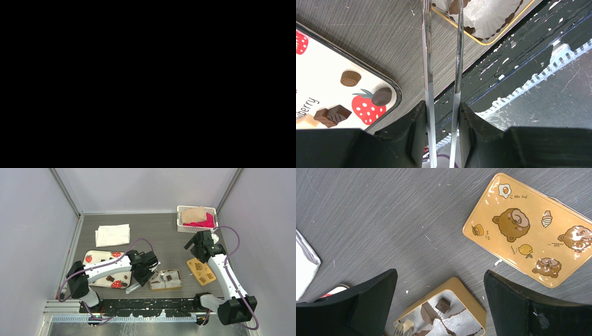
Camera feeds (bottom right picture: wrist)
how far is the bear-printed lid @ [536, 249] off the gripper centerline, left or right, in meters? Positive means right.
0.159
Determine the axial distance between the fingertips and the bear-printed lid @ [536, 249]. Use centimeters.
8.1
